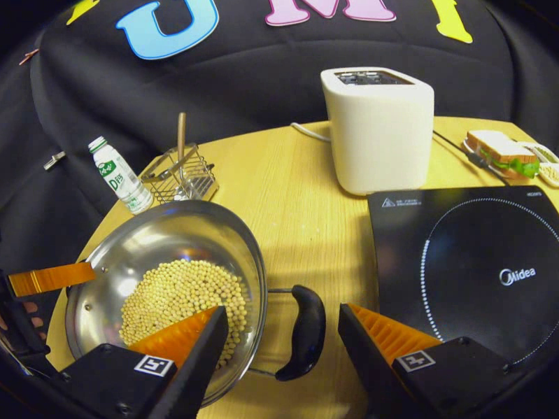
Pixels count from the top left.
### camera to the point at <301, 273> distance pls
around 23.8 cm

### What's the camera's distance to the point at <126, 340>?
around 19.8 cm

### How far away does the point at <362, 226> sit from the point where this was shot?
around 26.4 cm

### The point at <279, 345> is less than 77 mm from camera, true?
no

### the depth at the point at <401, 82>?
around 22.5 cm

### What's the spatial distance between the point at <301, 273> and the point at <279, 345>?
around 9.3 cm

